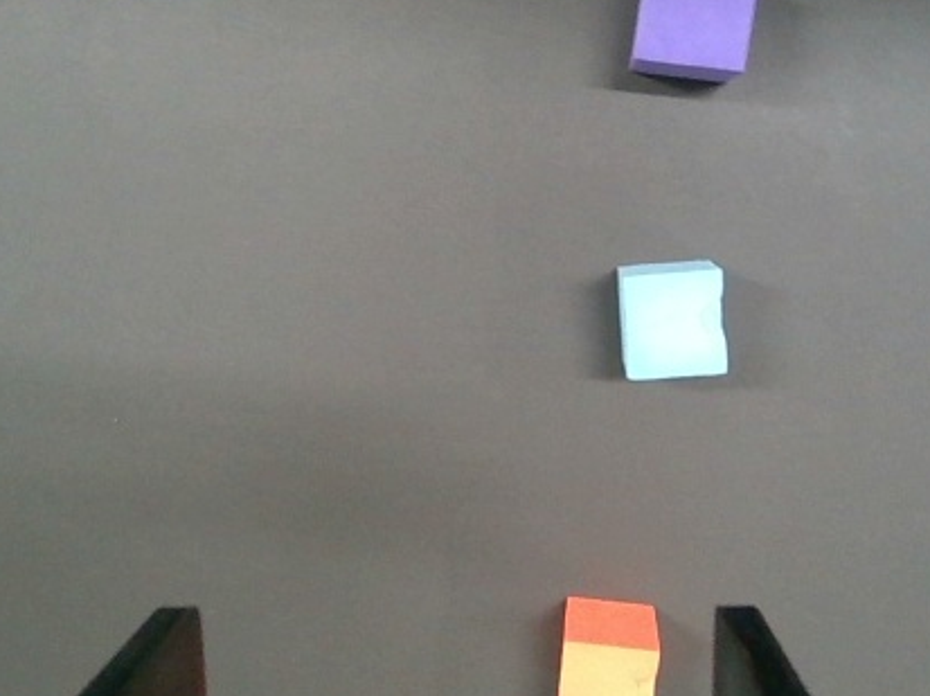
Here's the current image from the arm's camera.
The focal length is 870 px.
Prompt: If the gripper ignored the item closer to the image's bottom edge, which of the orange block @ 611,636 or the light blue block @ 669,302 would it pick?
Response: the light blue block

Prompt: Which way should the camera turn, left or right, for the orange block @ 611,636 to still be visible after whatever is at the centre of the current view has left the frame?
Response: right

